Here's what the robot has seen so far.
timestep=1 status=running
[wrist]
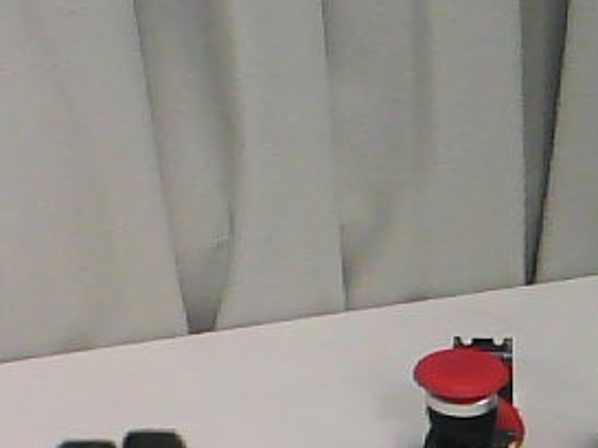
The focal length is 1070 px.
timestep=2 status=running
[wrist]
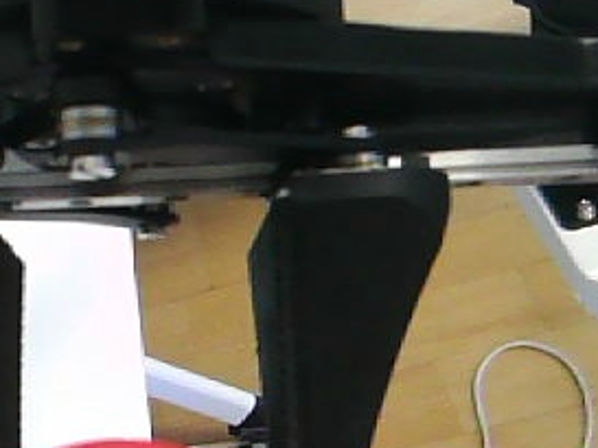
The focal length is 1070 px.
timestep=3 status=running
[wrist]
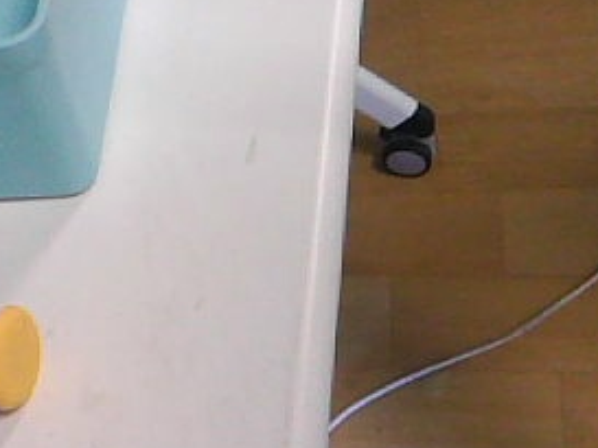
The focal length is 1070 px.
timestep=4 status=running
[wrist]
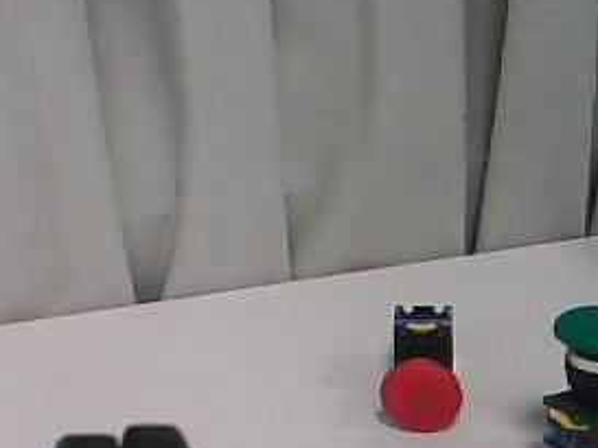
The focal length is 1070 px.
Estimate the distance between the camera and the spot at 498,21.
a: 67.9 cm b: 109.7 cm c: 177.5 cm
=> a
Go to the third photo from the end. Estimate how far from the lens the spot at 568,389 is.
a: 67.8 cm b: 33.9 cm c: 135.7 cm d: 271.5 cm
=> c
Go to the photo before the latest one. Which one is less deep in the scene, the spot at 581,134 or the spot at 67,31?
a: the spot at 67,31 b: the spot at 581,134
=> a
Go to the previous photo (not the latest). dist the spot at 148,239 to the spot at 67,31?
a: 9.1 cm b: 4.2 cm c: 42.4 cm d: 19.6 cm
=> a
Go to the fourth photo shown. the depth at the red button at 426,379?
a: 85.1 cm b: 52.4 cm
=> b
